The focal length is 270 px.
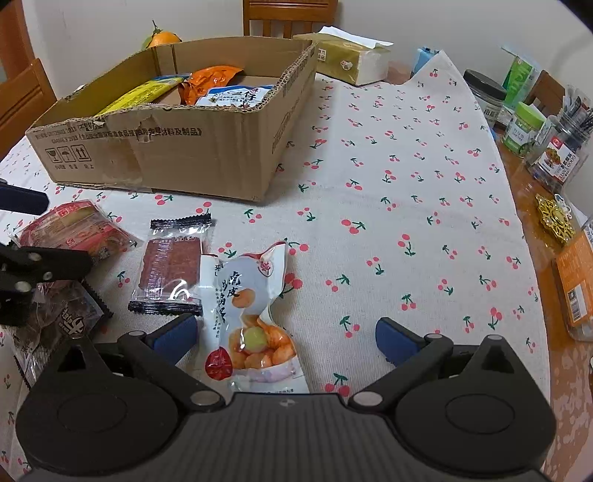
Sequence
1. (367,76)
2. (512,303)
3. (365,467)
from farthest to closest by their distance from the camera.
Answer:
1. (367,76)
2. (512,303)
3. (365,467)

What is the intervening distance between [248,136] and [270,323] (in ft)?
0.344

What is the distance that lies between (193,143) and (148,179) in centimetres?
6.4

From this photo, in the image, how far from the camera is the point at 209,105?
9.49 inches

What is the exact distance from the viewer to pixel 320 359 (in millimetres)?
142

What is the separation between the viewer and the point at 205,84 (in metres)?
0.274

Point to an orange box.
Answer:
(576, 282)

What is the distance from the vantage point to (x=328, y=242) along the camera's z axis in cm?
18.4

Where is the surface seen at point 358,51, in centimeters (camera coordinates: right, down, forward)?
(9.9, -27.8, 29.4)

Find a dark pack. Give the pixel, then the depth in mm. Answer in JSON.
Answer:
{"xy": [63, 319], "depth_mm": 126}

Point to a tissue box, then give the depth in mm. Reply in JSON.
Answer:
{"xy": [352, 61], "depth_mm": 311}

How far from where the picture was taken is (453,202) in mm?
212

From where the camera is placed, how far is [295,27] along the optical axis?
0.849m

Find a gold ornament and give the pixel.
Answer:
[556, 221]

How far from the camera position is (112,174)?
194 mm

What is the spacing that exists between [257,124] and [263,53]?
0.253 meters

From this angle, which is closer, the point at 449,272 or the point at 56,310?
the point at 56,310

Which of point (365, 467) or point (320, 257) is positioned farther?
point (320, 257)

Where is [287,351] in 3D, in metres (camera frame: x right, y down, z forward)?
(0.000, 0.046, 0.125)

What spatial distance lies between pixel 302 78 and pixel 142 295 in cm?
23.3

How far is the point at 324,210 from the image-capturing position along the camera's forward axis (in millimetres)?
200
